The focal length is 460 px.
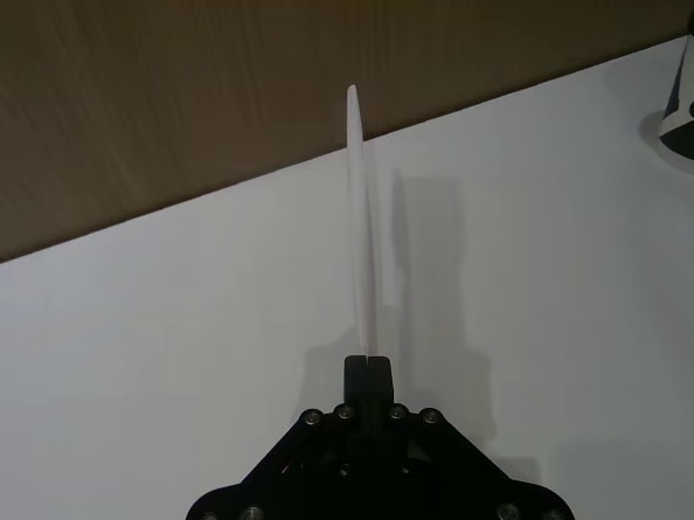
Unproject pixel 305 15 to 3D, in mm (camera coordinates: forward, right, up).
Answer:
(313, -28, 165)

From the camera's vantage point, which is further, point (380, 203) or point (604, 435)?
point (380, 203)

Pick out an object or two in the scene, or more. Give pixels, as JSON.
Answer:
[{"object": "straw", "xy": [362, 221]}]

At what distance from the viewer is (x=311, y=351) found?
0.245m

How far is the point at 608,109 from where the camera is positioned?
40.7 cm

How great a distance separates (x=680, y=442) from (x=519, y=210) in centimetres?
16.6

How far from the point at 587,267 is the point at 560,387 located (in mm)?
90

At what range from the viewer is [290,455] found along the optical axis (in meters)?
0.135

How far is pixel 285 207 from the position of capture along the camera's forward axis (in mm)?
335

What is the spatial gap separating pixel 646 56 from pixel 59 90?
53.7 centimetres

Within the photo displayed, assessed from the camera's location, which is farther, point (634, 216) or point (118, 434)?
point (634, 216)

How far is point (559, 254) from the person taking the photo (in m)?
0.282

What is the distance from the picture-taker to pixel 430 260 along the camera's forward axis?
11.32 inches

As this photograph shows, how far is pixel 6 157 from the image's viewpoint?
0.280m

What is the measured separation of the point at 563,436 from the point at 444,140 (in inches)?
10.11

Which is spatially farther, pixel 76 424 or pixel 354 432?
pixel 76 424

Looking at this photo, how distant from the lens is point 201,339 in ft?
0.842

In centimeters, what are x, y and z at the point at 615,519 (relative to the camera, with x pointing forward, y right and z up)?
(17.6, 10.5, -10.2)
